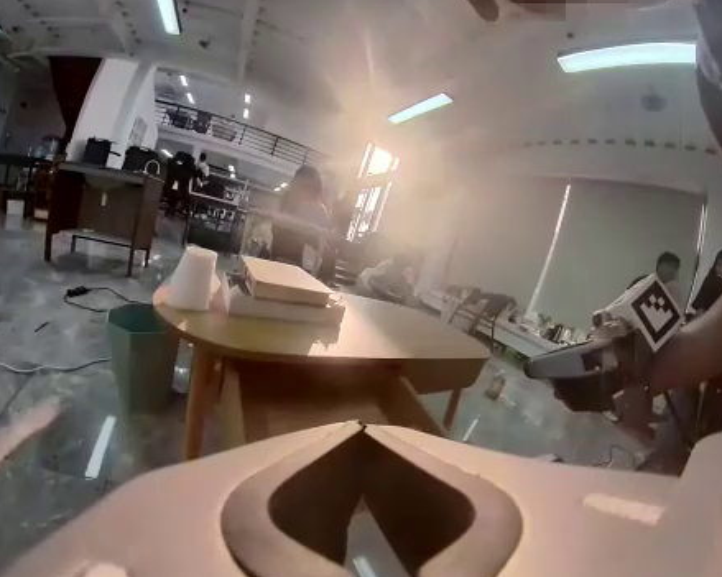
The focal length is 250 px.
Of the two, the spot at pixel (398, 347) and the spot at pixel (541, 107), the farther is the spot at pixel (541, 107).
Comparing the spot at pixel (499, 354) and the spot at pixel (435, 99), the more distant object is the spot at pixel (499, 354).
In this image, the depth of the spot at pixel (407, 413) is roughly 46cm.
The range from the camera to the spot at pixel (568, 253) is 271cm.
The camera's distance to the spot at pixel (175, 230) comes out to 337cm.
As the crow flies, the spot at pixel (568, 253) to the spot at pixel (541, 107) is 184cm.
